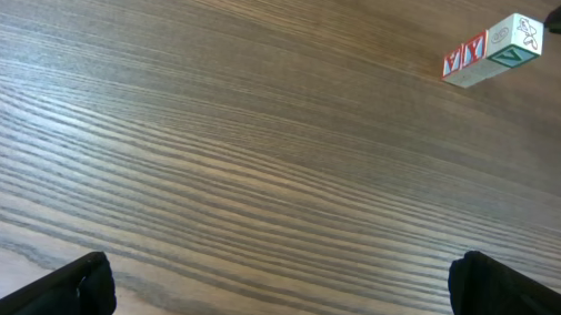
**Could you check if the surface at x=330, y=171 is closer to the camera than 200 mm? Return a boolean.**
False

**Could you check if the surface at x=544, y=32 is closer to the camera than 300 mm? Return a boolean.**
False

**Could you check if the surface at x=389, y=164 is closer to the camera than 160 mm? Return a boolean.**
False

**Could you check if the surface at x=487, y=274 is closer to the camera than 65 mm? Return a boolean.**
False

**Could you check if the surface at x=29, y=195 is closer to the camera than 200 mm? Return a boolean.**
False

